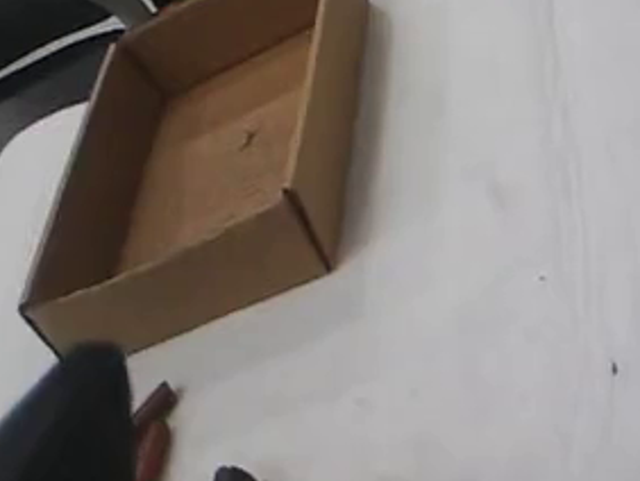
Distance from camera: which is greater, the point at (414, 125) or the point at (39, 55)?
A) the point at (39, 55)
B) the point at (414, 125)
A) the point at (39, 55)
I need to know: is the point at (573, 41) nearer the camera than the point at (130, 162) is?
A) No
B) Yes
B) Yes
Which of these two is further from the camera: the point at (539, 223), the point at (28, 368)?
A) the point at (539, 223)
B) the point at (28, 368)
B) the point at (28, 368)
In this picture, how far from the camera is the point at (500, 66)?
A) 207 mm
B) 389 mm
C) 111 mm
B) 389 mm
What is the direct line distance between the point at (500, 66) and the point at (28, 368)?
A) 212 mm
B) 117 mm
A) 212 mm
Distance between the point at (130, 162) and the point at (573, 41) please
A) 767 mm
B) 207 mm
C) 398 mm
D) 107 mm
B) 207 mm
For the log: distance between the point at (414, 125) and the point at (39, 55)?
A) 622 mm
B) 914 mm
B) 914 mm
